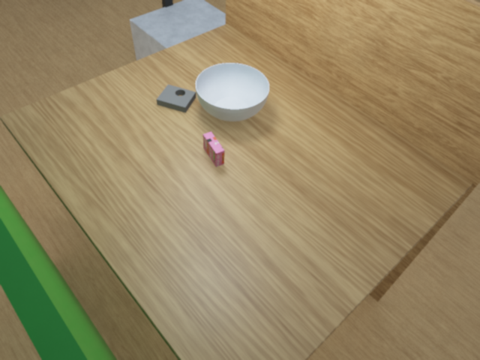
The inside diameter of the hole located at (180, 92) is 3.3 centimetres.
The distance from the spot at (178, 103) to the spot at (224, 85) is 17.6 centimetres.
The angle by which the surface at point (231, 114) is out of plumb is 9 deg.
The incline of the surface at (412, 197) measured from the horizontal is 0 deg.
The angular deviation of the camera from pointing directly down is 39 deg.
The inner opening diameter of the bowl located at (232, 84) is 22.5 centimetres.
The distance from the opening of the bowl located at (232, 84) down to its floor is 9.4 centimetres.
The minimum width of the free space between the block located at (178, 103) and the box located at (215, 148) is 16.6 centimetres.
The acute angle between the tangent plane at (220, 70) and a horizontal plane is 83 deg.
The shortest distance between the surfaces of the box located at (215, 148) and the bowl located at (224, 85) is 6.7 centimetres.
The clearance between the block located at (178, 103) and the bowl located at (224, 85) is 3.5 centimetres.
